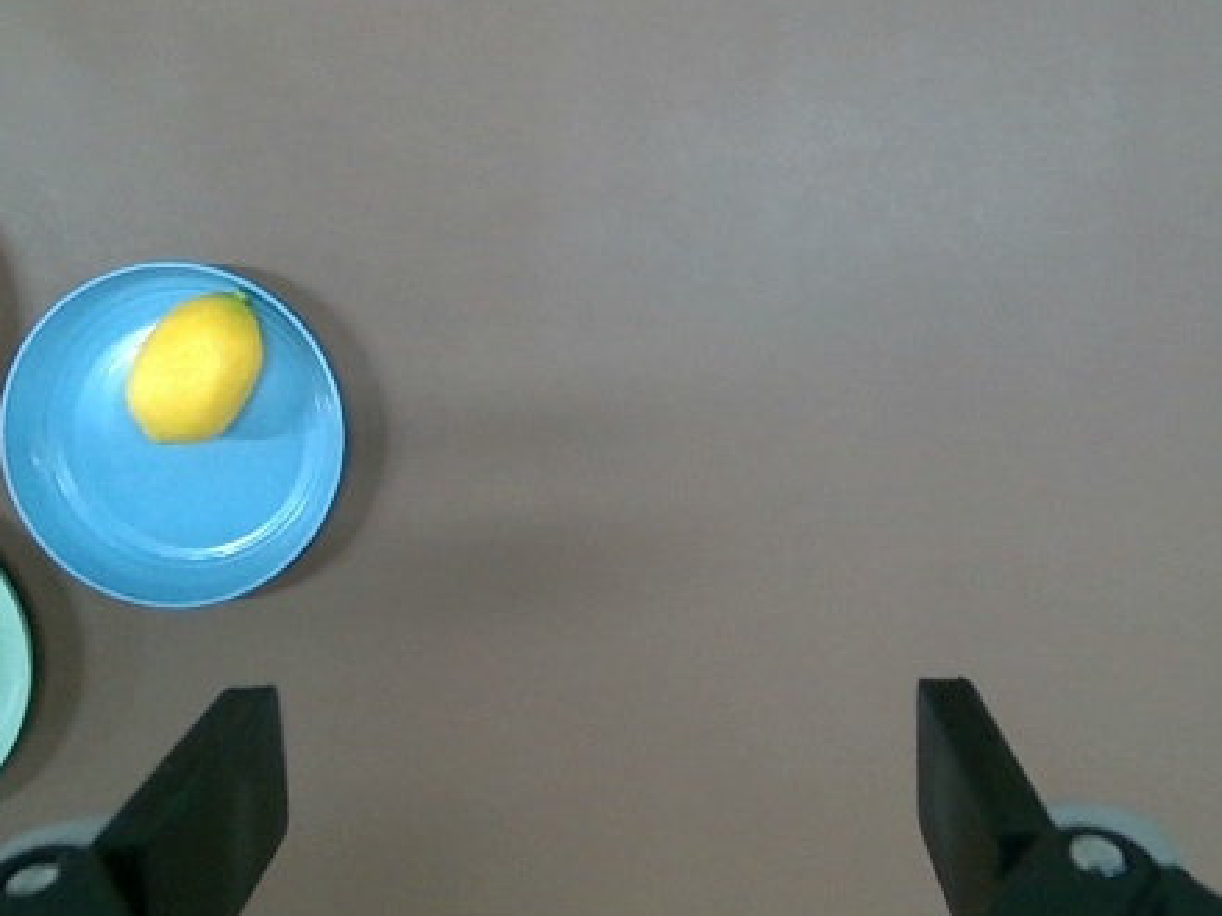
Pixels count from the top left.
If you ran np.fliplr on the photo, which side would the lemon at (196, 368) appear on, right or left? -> Right
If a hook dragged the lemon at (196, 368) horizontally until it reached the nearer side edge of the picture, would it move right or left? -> Left
